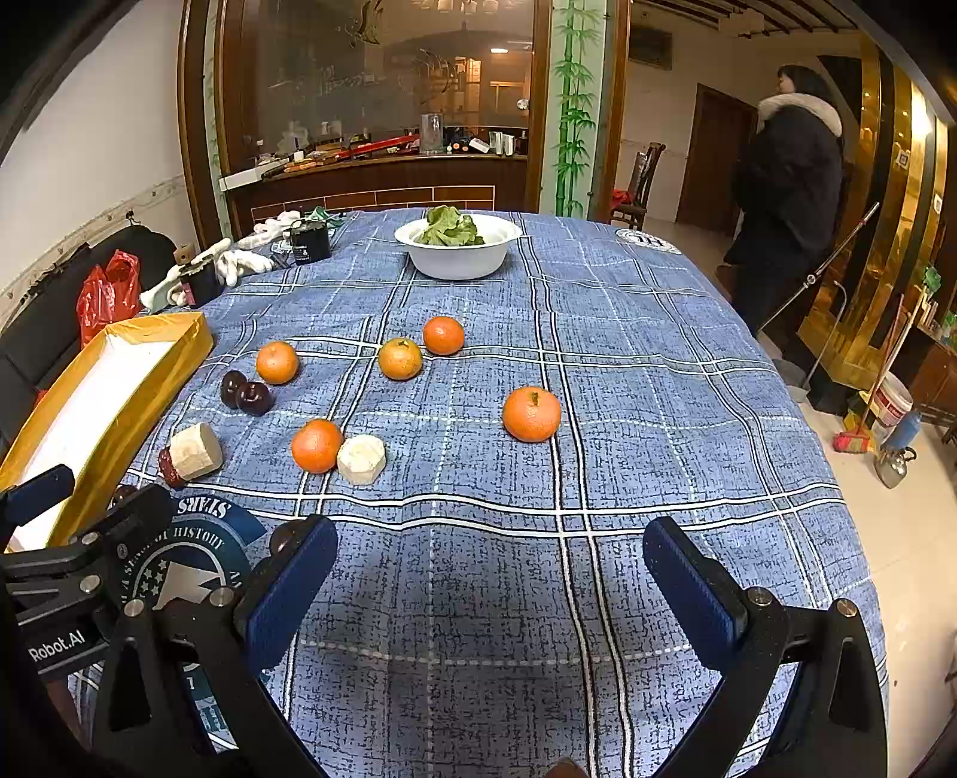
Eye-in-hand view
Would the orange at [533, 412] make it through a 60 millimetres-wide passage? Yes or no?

yes

